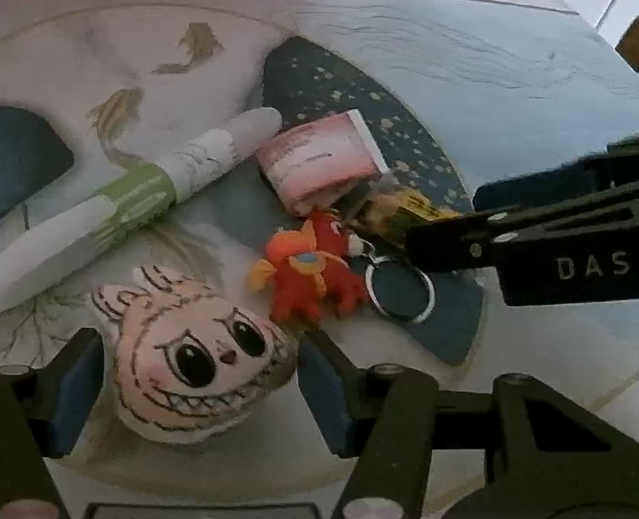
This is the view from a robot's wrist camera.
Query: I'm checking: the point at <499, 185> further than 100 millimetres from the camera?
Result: yes
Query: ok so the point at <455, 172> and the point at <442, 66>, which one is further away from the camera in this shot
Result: The farther one is the point at <442, 66>.
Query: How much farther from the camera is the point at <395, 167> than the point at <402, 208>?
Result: Close to 42 millimetres.
